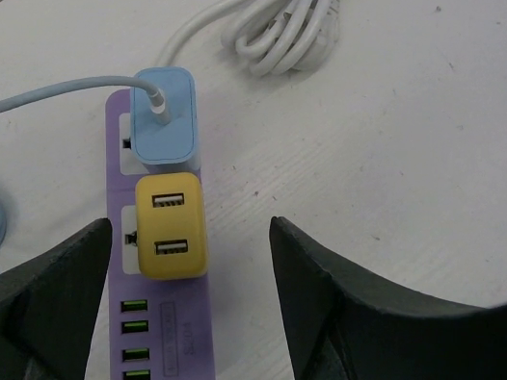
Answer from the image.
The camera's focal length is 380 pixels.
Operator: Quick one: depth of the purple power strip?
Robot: 6.8 inches
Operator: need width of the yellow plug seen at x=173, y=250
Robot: 1.0 inches
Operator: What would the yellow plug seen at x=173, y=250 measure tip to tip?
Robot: 1.5 inches
